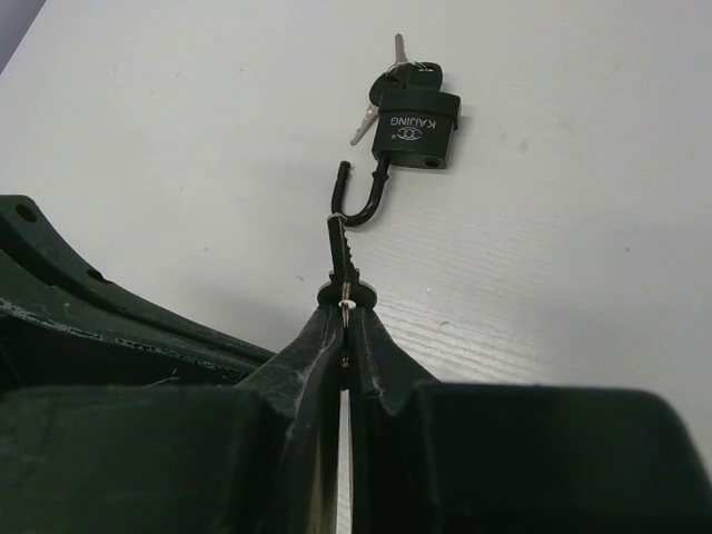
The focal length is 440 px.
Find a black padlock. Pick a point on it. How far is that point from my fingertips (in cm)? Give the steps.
Where the fingertips would meet: at (345, 318), depth ≈ 14.9 cm
Black padlock: at (418, 119), depth ≈ 29.9 cm
Ahead = object depth - fingertip depth = 29.9 - 14.9 = 15.0 cm
Right of the fingertips ≈ 4.7 cm
Down from the fingertips ≈ -11.7 cm
Total distance = √(ahead² + right² + down²) = √(15.0² + 4.7² + (-11.7)²) = 19.6 cm
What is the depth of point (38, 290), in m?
0.126
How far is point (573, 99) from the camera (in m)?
0.298
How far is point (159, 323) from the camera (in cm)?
14.3
